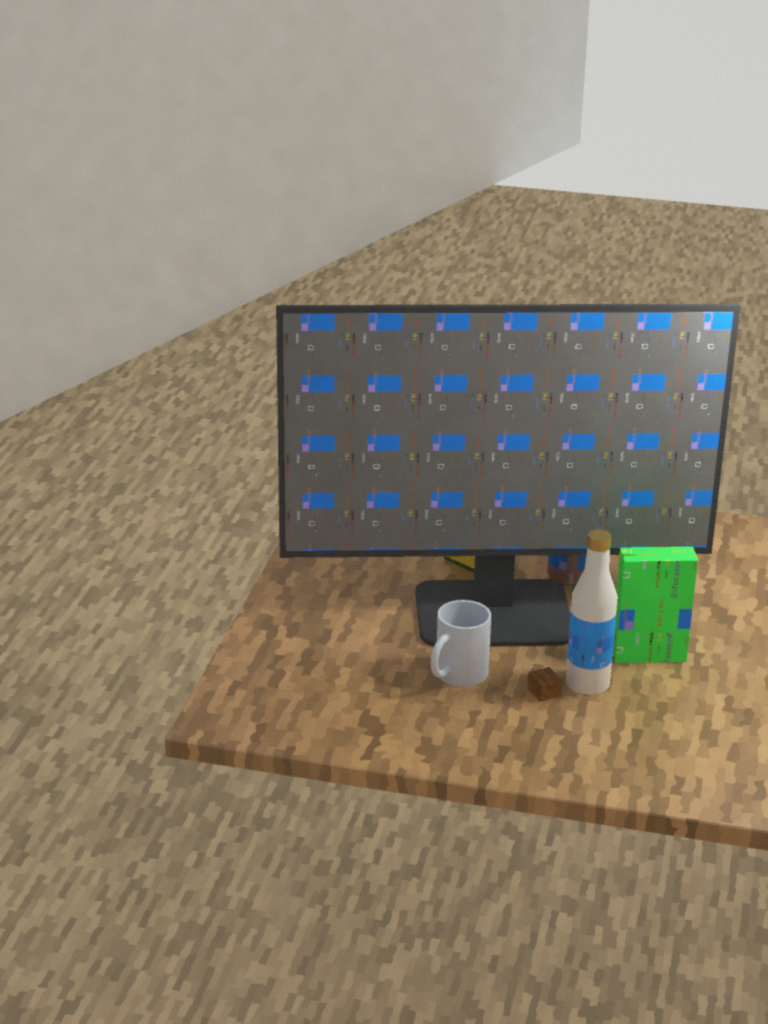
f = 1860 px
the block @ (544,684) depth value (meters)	2.49
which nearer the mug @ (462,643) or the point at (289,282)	mug @ (462,643)
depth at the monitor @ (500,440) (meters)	2.55
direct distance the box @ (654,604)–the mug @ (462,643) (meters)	0.27
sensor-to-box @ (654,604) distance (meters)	2.54
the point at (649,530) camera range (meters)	2.63
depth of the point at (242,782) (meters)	3.83
